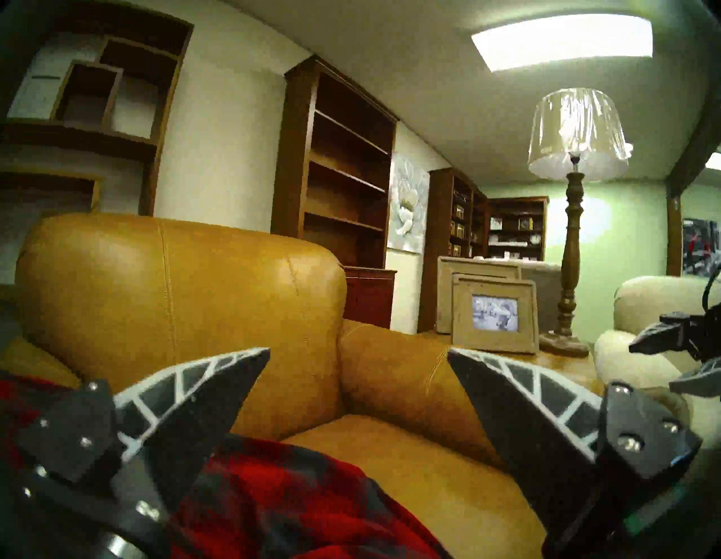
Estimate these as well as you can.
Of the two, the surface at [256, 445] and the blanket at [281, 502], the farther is the surface at [256, 445].
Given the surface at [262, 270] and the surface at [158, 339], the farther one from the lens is the surface at [262, 270].
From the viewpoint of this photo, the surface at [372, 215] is 2.3 m away.
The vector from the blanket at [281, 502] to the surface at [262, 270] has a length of 0.5 m.
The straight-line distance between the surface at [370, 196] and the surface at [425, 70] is 1.1 m.
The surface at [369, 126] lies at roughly 2.2 m from the camera.
